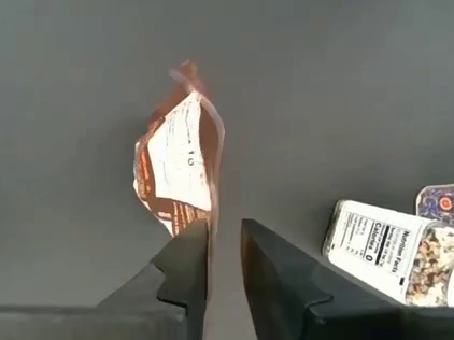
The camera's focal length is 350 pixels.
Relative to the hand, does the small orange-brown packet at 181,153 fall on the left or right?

Left.

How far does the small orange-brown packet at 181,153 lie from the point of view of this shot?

11.9 cm.

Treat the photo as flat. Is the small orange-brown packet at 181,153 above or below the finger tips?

Above.

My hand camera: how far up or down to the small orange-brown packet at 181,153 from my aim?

Up 2.3 cm.

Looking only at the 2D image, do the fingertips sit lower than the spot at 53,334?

No.

